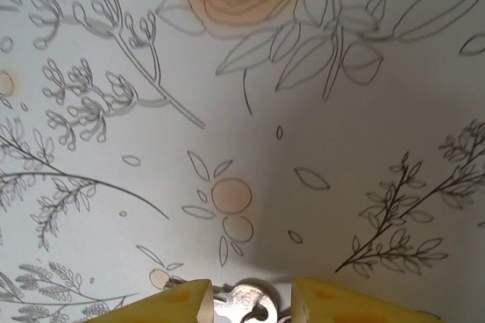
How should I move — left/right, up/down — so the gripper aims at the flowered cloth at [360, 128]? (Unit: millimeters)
right by 26 millimetres; up by 44 millimetres
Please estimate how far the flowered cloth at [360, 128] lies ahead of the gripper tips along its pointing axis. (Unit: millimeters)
around 10 millimetres
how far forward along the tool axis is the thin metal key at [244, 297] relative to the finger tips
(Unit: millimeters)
around 9 millimetres
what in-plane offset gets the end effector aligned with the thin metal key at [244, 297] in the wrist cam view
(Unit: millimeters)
left by 2 millimetres; down by 11 millimetres
